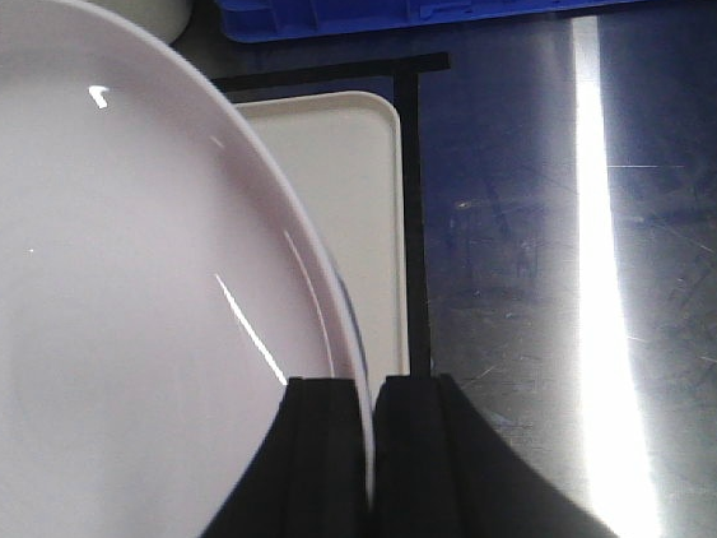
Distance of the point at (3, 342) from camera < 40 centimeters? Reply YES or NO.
YES
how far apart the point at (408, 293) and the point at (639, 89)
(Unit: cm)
19.0 centimeters
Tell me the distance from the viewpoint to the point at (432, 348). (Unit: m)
0.318 meters
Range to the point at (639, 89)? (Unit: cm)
37.4 centimeters
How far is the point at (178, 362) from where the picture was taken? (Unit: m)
0.162 meters
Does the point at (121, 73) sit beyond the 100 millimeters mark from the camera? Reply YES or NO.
YES
